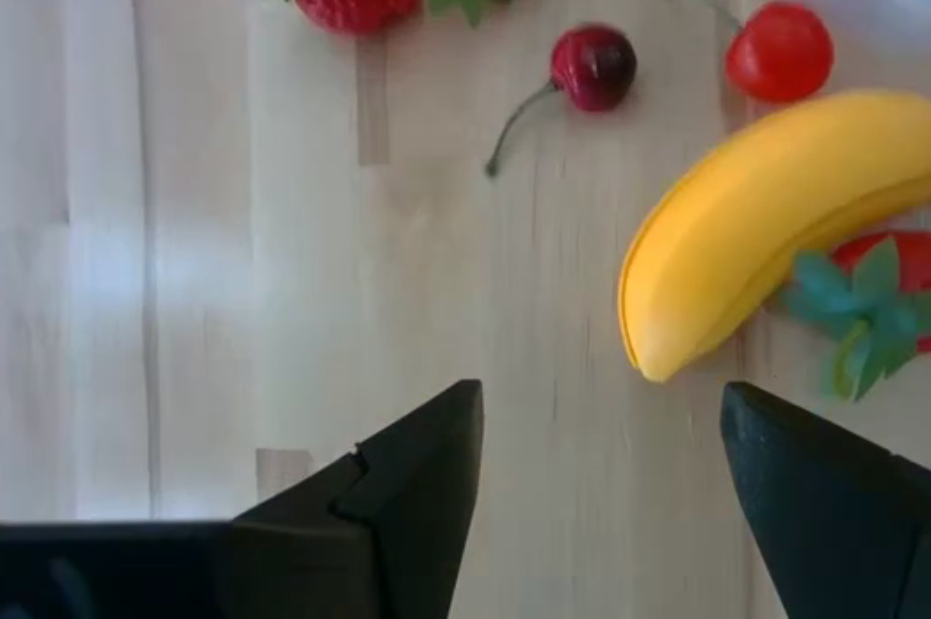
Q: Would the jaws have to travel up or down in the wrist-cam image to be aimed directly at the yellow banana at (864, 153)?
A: Up.
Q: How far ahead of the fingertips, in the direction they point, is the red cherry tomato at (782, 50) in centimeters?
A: 6 centimeters.
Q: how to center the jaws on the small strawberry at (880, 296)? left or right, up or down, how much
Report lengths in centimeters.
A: Right by 6 centimeters, up by 1 centimeter.
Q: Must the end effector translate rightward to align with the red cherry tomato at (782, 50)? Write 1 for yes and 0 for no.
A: 1
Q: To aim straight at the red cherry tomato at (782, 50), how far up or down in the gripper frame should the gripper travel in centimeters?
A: Up by 7 centimeters.
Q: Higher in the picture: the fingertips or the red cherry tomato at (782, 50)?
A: In the picture, the red cherry tomato at (782, 50) appears higher than the fingertips.
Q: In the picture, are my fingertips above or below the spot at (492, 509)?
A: The fingertips appear above the spot at (492, 509) in the picture.
